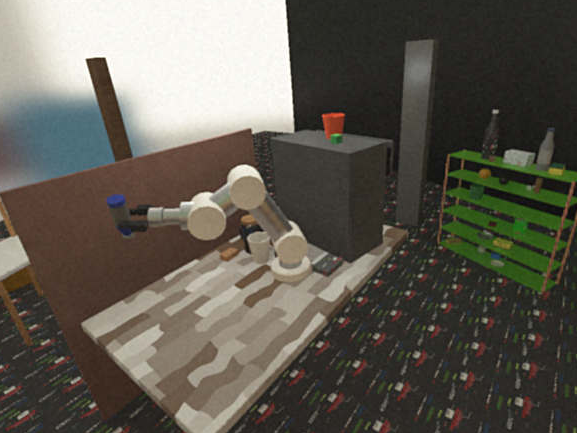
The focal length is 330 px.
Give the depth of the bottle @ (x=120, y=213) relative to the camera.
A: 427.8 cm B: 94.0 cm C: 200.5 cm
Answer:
B
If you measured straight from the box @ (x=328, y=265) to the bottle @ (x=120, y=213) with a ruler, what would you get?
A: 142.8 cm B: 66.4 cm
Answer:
B
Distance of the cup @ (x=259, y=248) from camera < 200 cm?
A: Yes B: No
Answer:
A
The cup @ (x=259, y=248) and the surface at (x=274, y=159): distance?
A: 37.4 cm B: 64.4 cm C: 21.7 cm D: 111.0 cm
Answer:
A
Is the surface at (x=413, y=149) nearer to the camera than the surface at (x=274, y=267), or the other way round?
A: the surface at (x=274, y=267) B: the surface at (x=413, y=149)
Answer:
A
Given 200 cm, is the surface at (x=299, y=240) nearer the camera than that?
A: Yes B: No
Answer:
A
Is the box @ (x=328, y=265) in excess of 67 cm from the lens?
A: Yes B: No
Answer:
A
